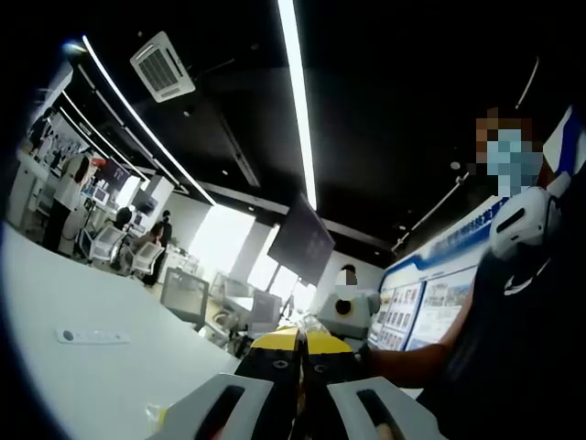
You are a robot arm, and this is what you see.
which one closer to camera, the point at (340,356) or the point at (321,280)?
The point at (340,356).
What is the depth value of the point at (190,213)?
5.33 m.
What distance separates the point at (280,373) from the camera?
0.07 m.
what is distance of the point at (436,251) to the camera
2.11 m.
